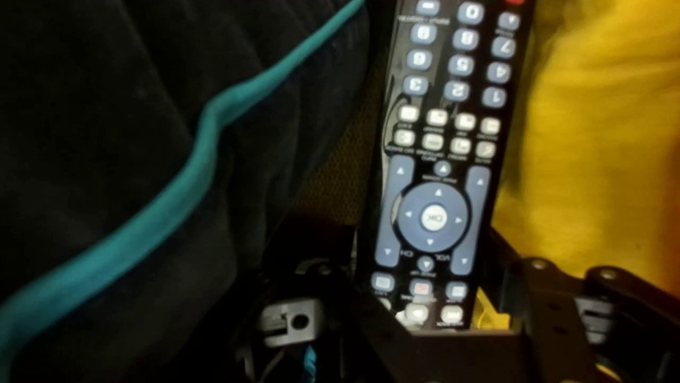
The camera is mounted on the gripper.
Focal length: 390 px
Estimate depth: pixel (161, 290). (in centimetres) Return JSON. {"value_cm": 7.5}
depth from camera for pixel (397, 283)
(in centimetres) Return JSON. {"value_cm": 15.3}
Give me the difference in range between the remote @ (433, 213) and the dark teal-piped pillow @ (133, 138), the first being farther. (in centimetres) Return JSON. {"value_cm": 8.0}
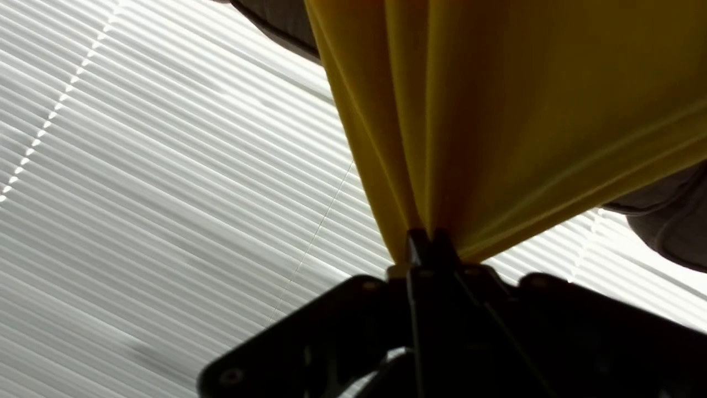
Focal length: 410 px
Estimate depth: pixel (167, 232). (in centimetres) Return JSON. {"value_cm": 78.9}
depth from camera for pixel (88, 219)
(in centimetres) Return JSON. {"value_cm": 78.6}
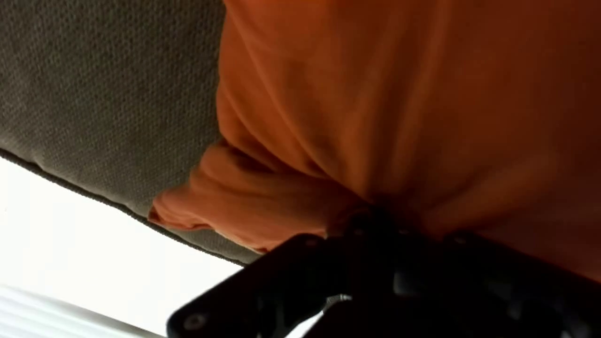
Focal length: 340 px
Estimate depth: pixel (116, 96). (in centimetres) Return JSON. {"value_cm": 20.9}
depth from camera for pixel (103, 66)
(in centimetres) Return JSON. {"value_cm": 19.8}
